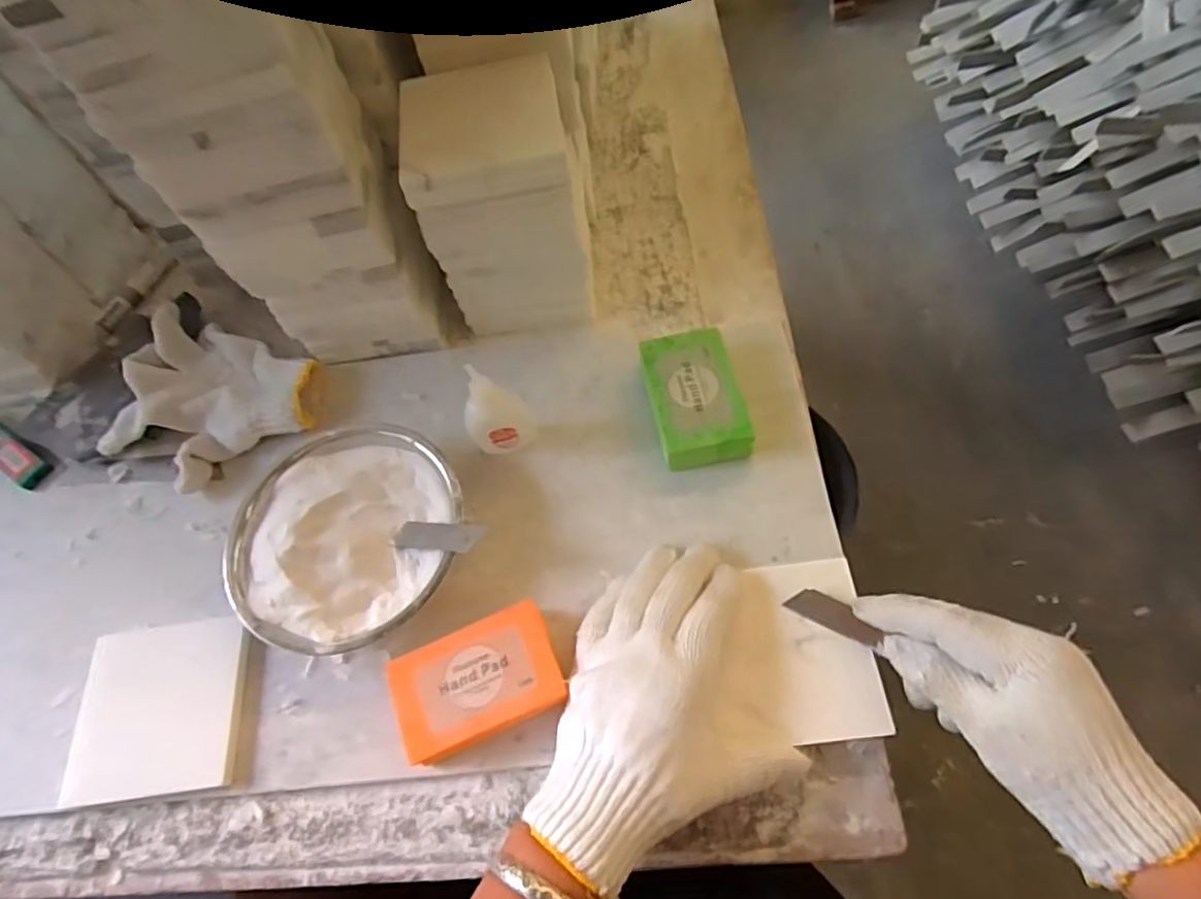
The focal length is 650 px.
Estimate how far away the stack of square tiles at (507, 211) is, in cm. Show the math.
Edge pixels: (461, 68), (517, 333)
Actual size ≈ 19.6 cm
Apparent size = √((517 − 461)² + (333 − 68)²) = 271 px
Distance from the camera = focal length × actual size ÷ apparent size = 650 × 19.6 ÷ 271 = 47.0 cm
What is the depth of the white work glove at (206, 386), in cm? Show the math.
Edge pixels: (131, 354), (309, 427)
Actual size ≈ 14.6 cm
Apparent size = √((309 − 131)² + (427 − 354)²) = 192 px
Distance from the camera = focal length × actual size ÷ apparent size = 650 × 14.6 ÷ 192 = 49.4 cm
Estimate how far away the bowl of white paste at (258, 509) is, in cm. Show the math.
Edge pixels: (221, 558), (454, 558)
Actual size ≈ 15.3 cm
Apparent size = 454 − 221 = 233 px
Distance from the camera = focal length × actual size ÷ apparent size = 650 × 15.3 ÷ 233 = 42.7 cm
